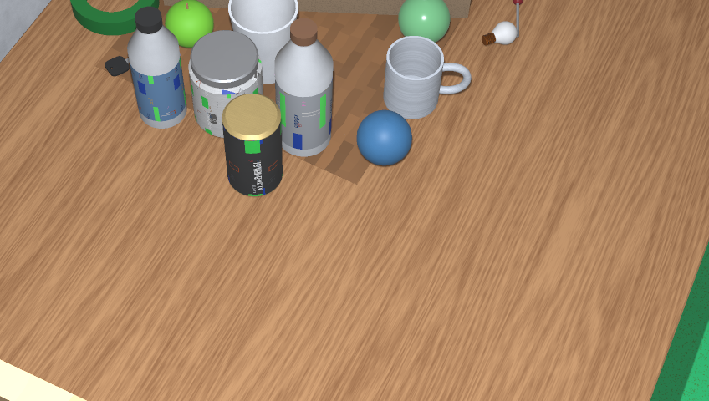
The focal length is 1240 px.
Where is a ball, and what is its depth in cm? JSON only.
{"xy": [384, 137], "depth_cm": 144.7}
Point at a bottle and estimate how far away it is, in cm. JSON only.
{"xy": [304, 90], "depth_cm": 139.4}
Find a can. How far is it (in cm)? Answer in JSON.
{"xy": [252, 144], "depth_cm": 137.4}
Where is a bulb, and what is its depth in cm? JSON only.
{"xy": [501, 34], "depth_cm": 158.8}
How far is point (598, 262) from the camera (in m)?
1.44
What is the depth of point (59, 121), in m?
1.52
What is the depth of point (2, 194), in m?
1.46
